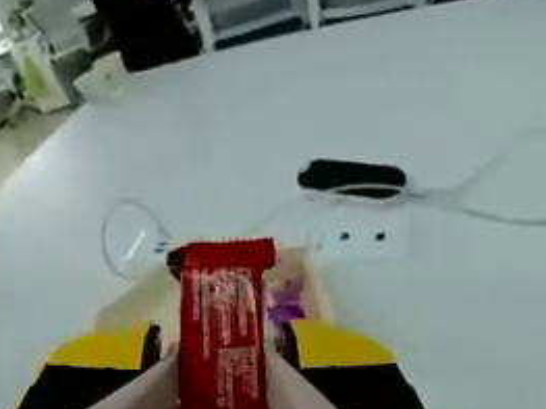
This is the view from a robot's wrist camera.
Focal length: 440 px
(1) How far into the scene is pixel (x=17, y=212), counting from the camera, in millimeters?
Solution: 634 mm
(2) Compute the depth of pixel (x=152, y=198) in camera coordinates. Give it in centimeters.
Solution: 54.9 cm
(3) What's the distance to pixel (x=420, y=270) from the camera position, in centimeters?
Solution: 34.0 cm
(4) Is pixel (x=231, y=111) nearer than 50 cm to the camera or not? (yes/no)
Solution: No
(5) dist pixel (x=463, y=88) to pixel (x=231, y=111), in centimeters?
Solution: 35.1 cm
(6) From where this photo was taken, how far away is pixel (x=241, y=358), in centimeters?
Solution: 11.8 cm
